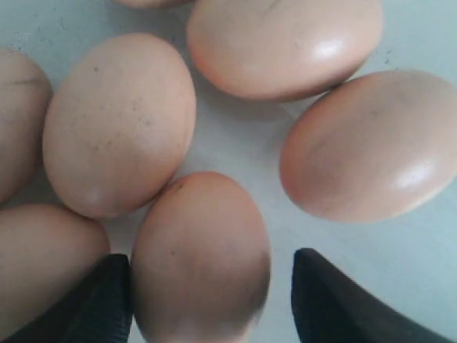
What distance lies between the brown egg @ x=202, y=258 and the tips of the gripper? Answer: 22 millimeters
